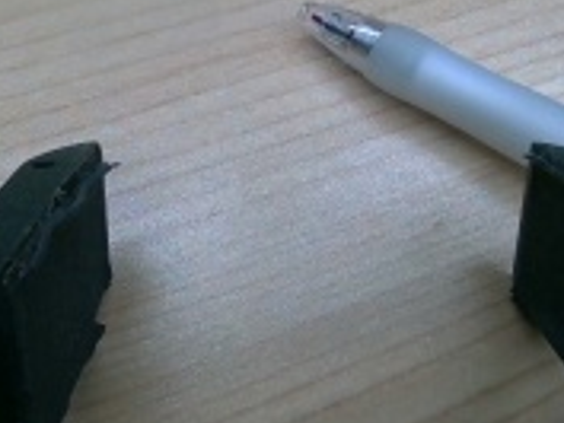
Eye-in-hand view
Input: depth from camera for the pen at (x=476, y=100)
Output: That's 0.114 m.
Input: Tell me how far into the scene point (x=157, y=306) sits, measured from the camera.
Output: I'd say 0.106 m.
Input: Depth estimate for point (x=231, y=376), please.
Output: Roughly 0.102 m.
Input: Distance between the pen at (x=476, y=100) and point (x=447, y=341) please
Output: Straight line: 0.039 m.
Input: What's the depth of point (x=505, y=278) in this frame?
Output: About 0.111 m from the camera.
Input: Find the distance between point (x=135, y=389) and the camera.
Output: Roughly 0.101 m.
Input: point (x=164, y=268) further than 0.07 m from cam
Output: Yep.
